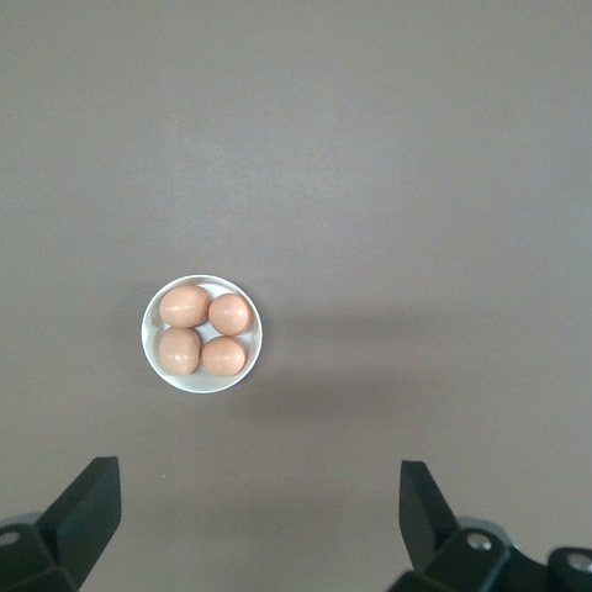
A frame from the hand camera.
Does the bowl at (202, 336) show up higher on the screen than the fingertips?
Yes.
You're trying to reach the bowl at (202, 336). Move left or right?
Left!
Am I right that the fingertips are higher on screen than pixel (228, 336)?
No.
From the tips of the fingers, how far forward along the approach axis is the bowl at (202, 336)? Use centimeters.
Around 33.3cm to go.
